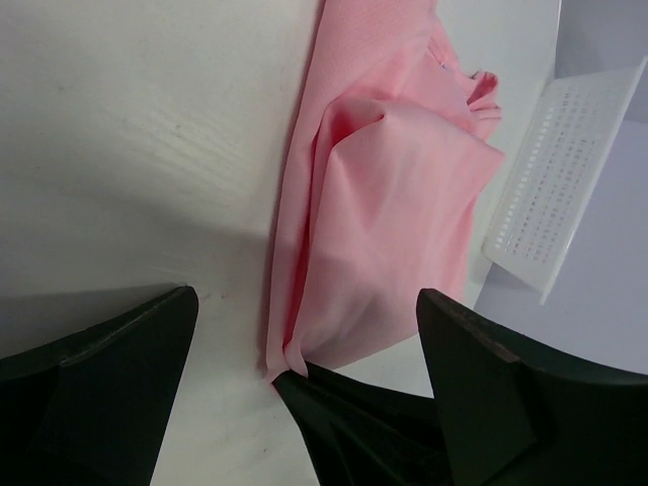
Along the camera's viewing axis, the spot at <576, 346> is 69.9 cm out.
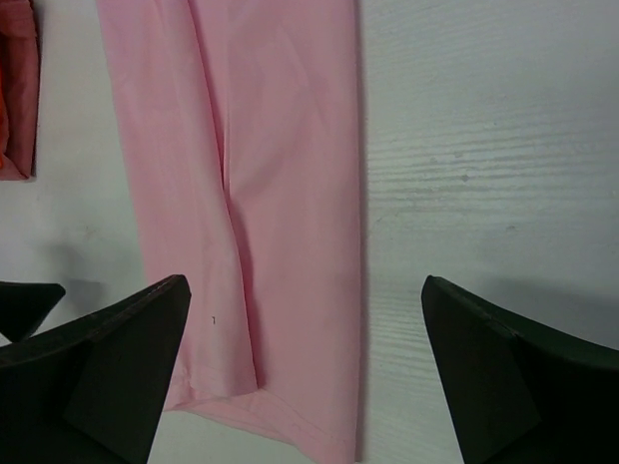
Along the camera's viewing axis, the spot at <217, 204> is 26.1 cm out.
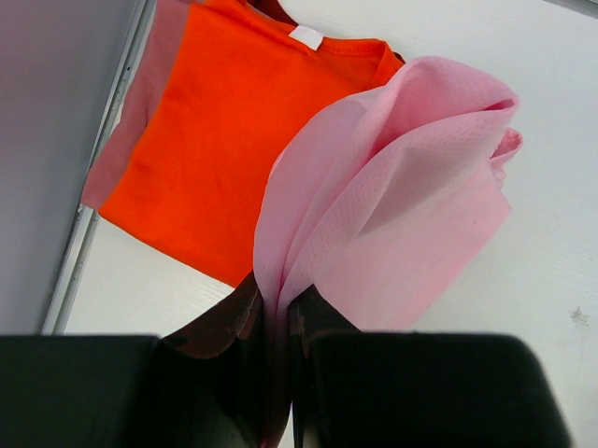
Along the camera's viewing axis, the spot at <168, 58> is 29.2 cm out.
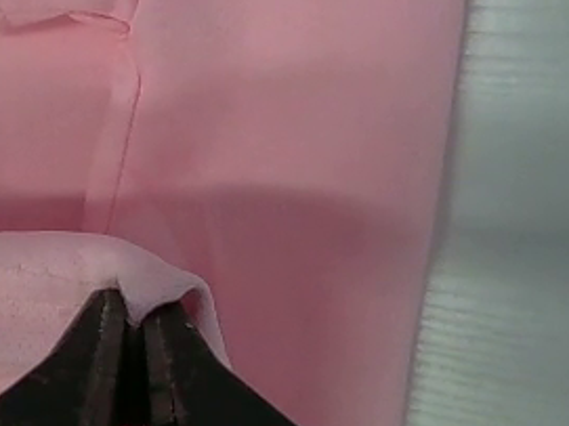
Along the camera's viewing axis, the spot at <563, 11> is 18.3 cm out.
